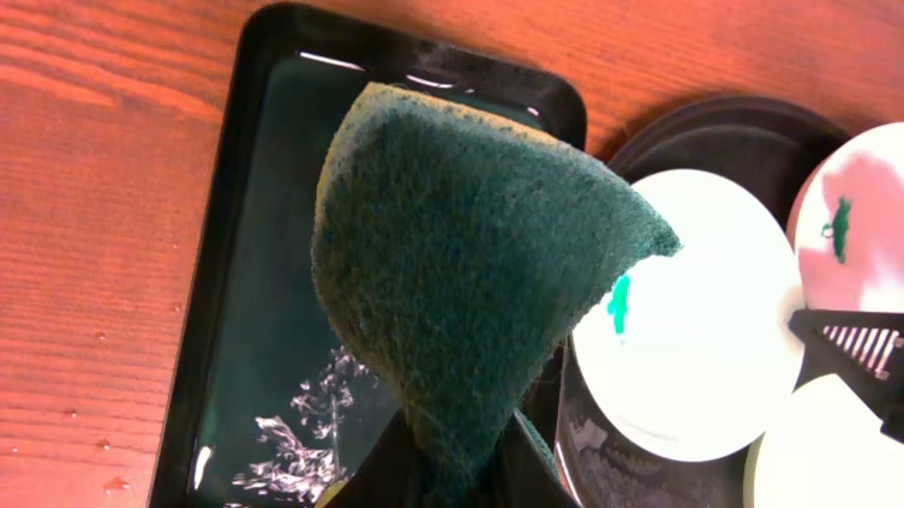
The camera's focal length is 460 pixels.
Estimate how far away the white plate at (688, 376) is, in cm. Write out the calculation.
Real size ≈ 18.7 cm
Opposite edges: (646, 449), (751, 197)
Apparent size = √((751 − 646)² + (449 − 197)²) = 273 px
Distance = focal length × real size ÷ apparent size = 460 × 18.7 ÷ 273 = 31.5 cm
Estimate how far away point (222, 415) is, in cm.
23.3
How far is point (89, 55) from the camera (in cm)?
23.5
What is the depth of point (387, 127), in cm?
7.0
